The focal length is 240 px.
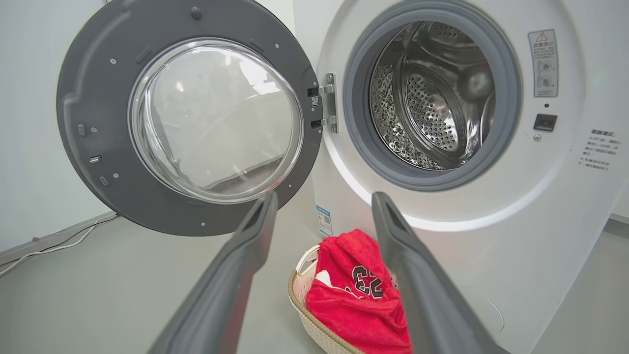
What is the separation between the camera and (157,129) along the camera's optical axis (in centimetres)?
35.9

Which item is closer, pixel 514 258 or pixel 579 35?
pixel 579 35

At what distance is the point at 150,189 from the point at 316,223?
0.636 metres

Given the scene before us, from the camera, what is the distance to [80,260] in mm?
869

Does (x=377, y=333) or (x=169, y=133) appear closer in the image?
(x=169, y=133)

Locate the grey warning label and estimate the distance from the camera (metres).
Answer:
[542, 63], 0.294 metres

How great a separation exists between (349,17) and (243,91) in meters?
0.260

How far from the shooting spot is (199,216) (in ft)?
1.532

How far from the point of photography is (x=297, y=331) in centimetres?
57.8

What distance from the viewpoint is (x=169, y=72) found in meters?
0.354

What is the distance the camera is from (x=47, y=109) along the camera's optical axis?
83.4cm

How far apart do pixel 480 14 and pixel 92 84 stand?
21.49 inches

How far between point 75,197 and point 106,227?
0.568ft

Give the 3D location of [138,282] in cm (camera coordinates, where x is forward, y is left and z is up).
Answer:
(75.5, 56.3, -28.4)

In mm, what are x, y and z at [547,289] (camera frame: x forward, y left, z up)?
(377, -379, -157)

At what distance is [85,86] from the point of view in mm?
322

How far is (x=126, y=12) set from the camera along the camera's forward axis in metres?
0.323

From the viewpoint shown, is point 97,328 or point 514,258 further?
point 97,328
